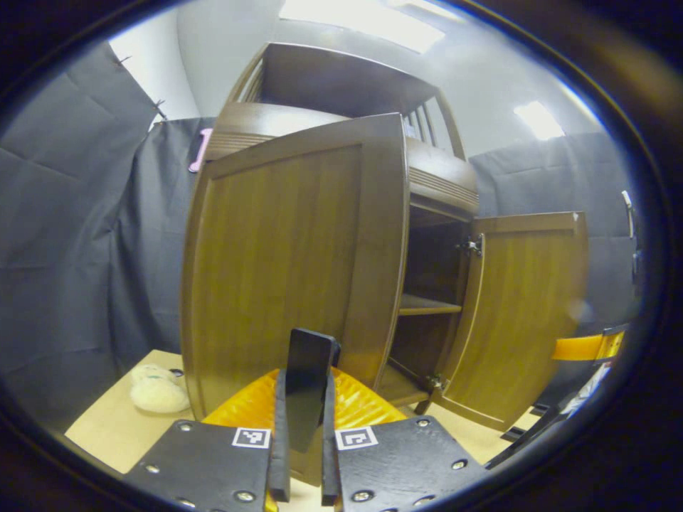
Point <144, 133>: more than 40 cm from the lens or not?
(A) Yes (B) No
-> A
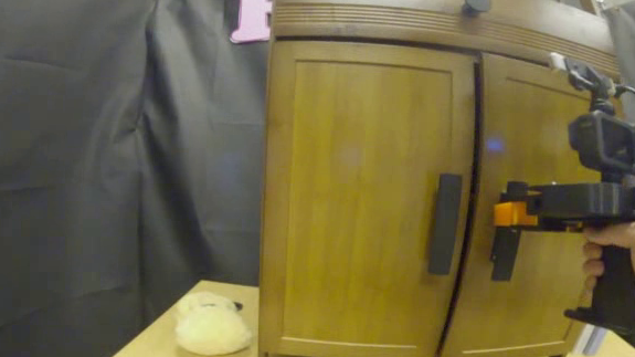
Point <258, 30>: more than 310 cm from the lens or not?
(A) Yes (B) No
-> B
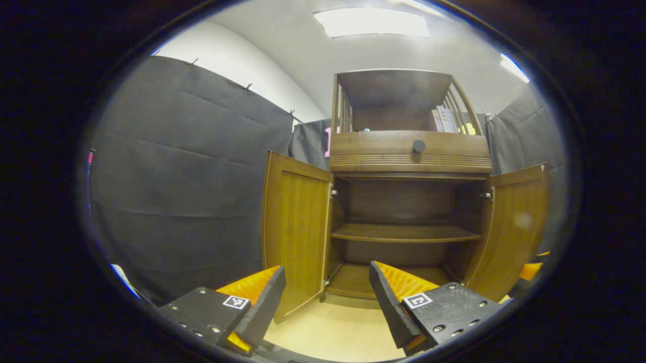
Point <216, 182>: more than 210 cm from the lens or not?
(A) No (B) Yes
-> A
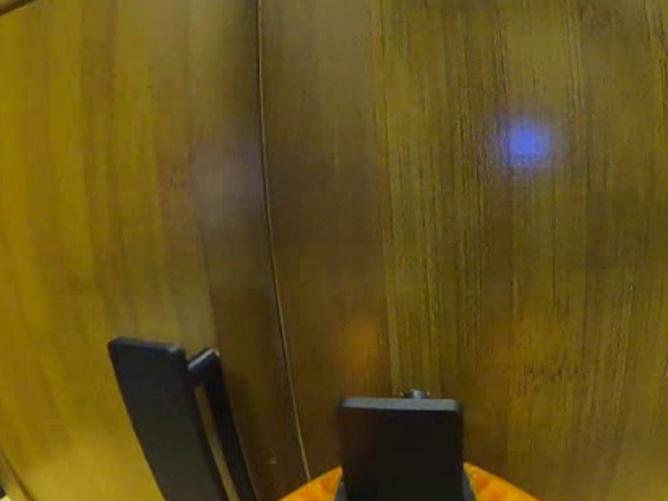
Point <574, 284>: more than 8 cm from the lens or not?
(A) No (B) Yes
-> B
